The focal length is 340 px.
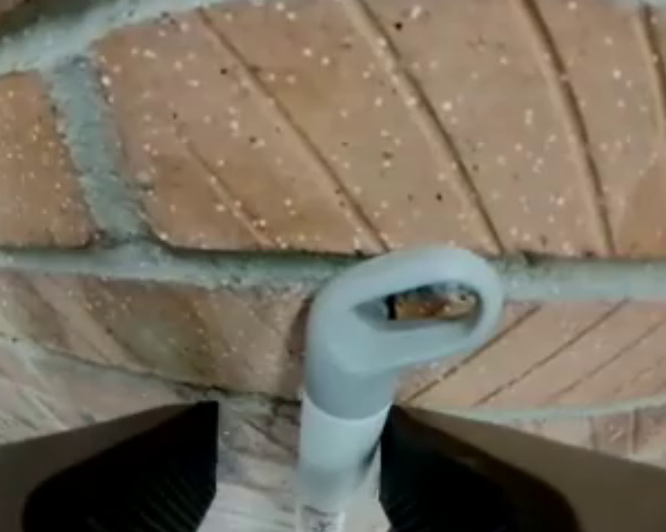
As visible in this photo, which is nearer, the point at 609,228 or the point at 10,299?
the point at 609,228

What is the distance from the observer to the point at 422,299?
7.2cm

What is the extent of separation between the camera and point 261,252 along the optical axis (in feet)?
0.222

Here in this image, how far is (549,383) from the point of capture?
0.082 m

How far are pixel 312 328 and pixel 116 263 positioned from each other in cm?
5.1

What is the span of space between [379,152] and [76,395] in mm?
175

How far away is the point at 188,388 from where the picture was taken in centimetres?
10.6

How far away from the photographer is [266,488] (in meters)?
0.155

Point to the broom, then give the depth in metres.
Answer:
(344, 437), 0.081 metres

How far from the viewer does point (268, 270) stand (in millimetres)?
69

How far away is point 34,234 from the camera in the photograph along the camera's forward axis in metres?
0.071

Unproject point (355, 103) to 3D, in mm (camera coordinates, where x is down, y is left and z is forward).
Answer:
(-24, -3, 46)

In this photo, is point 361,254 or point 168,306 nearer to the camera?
point 361,254

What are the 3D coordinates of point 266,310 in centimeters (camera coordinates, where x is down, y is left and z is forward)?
(1.1, 1.6, 7.8)

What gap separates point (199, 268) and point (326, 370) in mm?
36

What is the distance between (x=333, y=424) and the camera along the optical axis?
78 mm

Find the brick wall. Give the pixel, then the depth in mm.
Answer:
(488, 103), 44 mm

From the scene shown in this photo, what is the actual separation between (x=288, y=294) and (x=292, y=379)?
0.107 feet

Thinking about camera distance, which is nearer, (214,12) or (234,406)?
(214,12)
